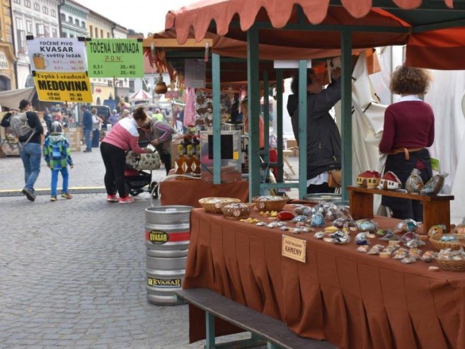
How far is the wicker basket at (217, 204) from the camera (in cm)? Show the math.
Opposite edges: (198, 201), (241, 201)
Actual size: about 28.7 cm
Apparent size = 241 - 198 = 43 px
Focal length: about 640 px
Depth = focal length * actual size / apparent size = 640 * 28.7 / 43 = 427.2 cm
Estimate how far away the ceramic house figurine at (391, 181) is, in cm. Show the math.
Opposite edges: (378, 185), (401, 185)
Actual size: about 11.9 cm
Apparent size = 401 - 378 = 23 px
Depth = focal length * actual size / apparent size = 640 * 11.9 / 23 = 331.1 cm
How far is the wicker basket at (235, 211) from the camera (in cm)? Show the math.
Opposite edges: (221, 209), (251, 211)
Actual size: about 18.7 cm
Apparent size = sqrt((251 - 221)^2 + (211 - 209)^2) = 30 px
Depth = focal length * actual size / apparent size = 640 * 18.7 / 30 = 398.9 cm
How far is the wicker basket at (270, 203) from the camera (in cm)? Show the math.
Opposite edges: (252, 202), (287, 202)
Actual size: about 22.7 cm
Apparent size = 287 - 252 = 35 px
Depth = focal length * actual size / apparent size = 640 * 22.7 / 35 = 415.1 cm
